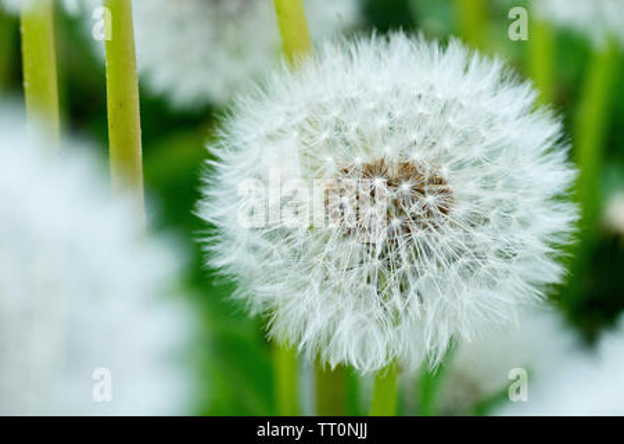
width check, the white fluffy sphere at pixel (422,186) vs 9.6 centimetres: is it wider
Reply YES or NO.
NO

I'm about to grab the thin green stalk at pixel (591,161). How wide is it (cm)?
roughly 0.4 centimetres

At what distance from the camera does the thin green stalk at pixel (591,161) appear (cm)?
roughly 24.1 centimetres

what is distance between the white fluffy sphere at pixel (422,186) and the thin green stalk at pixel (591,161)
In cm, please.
roughly 7.4 centimetres

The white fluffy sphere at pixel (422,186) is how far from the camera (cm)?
roughly 17.5 centimetres

